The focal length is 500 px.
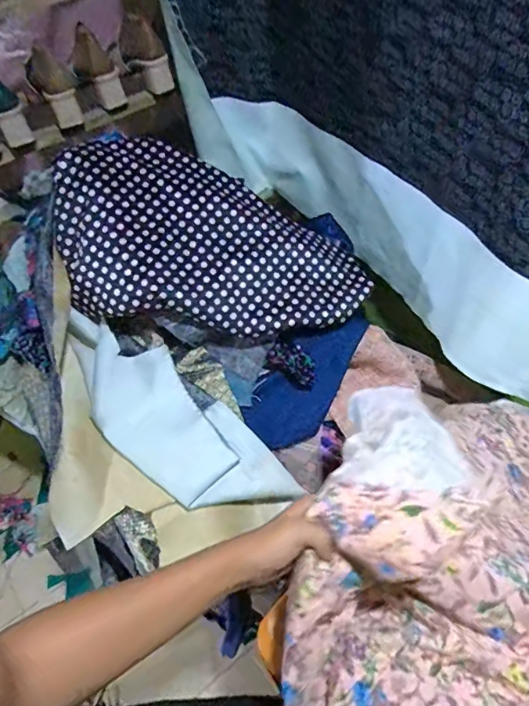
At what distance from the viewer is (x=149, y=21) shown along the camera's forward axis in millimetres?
1064

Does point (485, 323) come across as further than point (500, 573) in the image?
Yes

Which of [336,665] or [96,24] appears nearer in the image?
[336,665]

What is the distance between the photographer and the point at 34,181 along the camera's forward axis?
2.868ft

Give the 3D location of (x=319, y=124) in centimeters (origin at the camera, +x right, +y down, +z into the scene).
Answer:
(11.1, -45.9, 99.6)

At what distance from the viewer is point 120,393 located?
79.0cm

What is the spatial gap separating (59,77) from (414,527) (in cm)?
91.8

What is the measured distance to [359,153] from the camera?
3.169 ft

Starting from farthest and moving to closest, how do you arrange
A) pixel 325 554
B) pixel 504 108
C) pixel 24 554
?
pixel 24 554 > pixel 504 108 > pixel 325 554

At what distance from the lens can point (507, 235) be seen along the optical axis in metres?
0.681

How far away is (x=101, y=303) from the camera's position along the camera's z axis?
0.766m

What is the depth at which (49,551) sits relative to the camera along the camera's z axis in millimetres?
1350

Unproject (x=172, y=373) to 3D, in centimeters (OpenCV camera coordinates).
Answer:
(-15.0, 3.4, 80.9)

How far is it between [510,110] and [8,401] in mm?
964

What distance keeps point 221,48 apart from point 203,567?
91.0cm

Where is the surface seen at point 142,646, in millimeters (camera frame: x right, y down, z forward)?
(-98, 234, 395)

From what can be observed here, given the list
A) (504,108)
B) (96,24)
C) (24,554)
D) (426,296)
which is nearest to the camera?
(504,108)

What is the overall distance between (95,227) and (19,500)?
39.84 inches

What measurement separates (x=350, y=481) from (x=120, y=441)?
443 mm

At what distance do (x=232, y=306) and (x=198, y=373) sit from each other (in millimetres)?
126

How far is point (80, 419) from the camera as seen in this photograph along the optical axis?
82.6 centimetres

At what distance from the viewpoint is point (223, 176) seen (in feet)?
2.752

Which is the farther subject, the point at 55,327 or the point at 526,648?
the point at 55,327
